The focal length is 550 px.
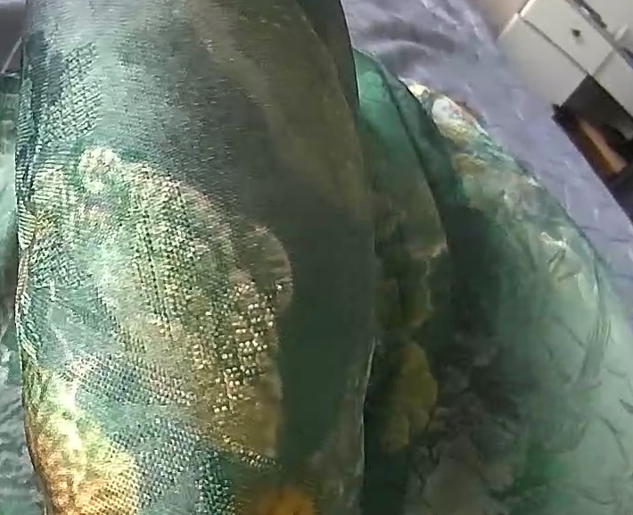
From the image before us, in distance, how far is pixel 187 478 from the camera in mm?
55

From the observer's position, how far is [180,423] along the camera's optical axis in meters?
0.057

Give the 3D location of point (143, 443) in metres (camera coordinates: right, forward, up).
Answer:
(-0.019, 0.056, -0.020)

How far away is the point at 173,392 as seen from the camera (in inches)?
2.26

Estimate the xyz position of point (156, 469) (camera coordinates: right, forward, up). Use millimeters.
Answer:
(-17, 55, -23)

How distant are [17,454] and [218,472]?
44mm

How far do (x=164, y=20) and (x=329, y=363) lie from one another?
0.049 m

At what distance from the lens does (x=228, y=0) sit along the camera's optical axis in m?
0.071

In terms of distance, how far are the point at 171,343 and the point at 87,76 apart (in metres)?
0.037

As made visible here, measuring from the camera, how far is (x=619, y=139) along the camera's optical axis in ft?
6.779

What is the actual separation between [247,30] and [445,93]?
0.599 meters

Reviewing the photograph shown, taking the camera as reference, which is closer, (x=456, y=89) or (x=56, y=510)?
(x=56, y=510)

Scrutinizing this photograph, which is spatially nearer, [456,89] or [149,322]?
[149,322]

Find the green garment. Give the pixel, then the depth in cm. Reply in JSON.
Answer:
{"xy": [191, 281], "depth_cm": 6.0}

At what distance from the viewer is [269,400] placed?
0.201 feet

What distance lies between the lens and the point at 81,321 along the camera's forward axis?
5.9 cm

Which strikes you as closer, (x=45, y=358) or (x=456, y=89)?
(x=45, y=358)

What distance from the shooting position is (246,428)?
0.194 ft
